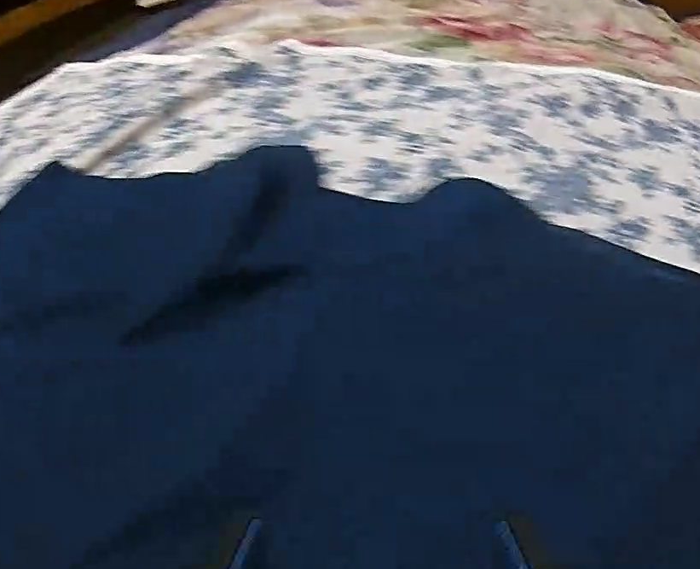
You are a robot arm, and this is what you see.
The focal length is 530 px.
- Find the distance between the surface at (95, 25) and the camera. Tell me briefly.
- 144 centimeters from the camera.
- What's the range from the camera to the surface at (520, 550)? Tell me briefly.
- 10 centimeters, roughly.
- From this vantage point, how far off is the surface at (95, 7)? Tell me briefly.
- The camera is 143 centimeters from the surface at (95, 7).
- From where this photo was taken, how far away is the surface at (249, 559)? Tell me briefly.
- Somewhere near 10 centimeters.
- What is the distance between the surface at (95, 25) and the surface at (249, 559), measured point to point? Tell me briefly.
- About 180 centimeters.
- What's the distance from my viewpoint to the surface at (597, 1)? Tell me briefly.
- Around 113 centimeters.
